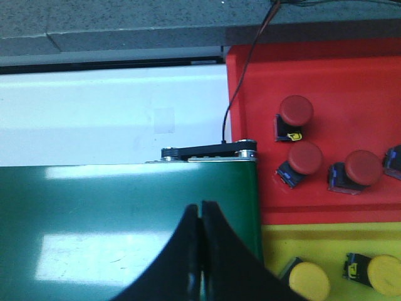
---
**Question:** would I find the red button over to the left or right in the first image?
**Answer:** Right.

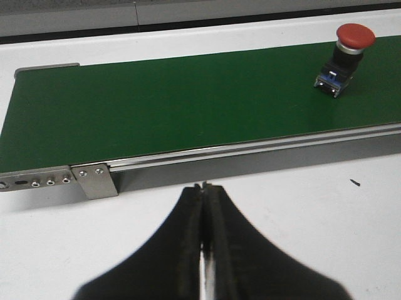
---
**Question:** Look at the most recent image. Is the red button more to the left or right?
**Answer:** Right.

